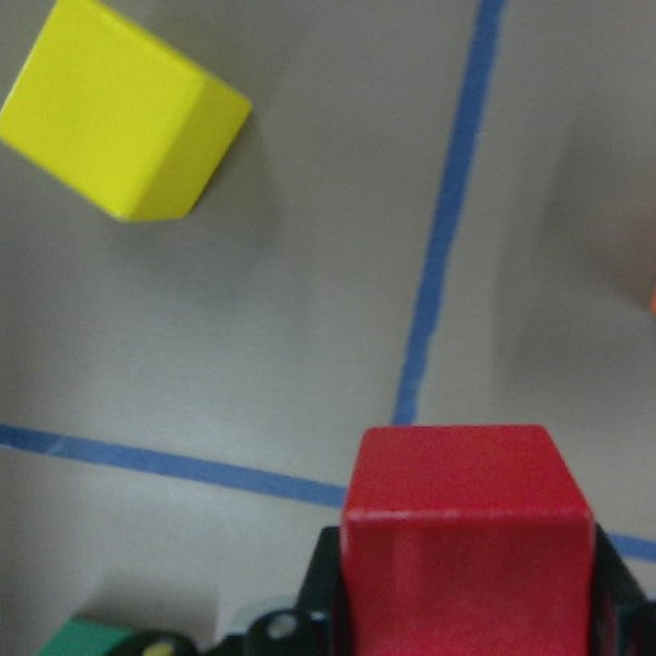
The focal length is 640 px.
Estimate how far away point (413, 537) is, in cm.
12.8
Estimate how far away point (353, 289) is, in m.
0.24
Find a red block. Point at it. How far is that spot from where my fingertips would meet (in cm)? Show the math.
Where the fingertips would meet: at (458, 556), depth ≈ 16.0 cm
Red block: at (468, 522), depth ≈ 12.7 cm
Forward = object depth - fingertip depth = 12.7 - 16.0 = -3.3 cm
Right of the fingertips ≈ 0.0 cm
Down from the fingertips ≈ -1.9 cm
Distance = √(forward² + right² + down²) = √((-3.3)² + 0.0² + (-1.9)²) = 3.8 cm
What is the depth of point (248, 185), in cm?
23.7
